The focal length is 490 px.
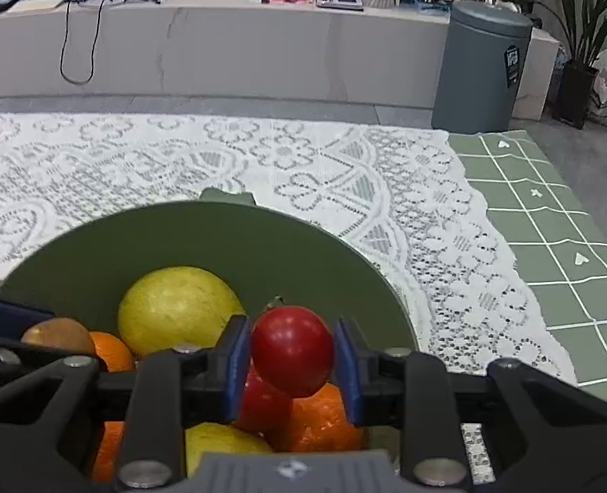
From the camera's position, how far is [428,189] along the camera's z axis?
1.489ft

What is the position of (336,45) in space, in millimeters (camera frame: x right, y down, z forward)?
(105, -620, 1475)

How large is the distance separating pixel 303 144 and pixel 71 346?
0.384 meters

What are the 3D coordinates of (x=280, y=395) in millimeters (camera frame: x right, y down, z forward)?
(-9, 61, 201)

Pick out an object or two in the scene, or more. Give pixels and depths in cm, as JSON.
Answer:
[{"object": "red fruit", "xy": [292, 350], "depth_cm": 14.4}]

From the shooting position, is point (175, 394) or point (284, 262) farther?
point (284, 262)

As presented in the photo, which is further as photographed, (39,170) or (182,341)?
(39,170)

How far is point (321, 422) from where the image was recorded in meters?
0.211

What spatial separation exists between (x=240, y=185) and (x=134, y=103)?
124.7 centimetres

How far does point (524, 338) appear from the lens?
0.316 metres

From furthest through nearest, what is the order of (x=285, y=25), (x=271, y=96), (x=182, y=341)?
(x=271, y=96), (x=285, y=25), (x=182, y=341)

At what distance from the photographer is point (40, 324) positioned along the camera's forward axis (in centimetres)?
16.0

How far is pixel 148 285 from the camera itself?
0.252m

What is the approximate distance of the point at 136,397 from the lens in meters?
0.080

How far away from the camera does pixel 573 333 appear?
1.048 ft

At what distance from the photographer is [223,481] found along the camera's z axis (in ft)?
0.177

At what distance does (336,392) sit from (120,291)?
13.3cm

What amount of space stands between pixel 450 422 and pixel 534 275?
334 millimetres
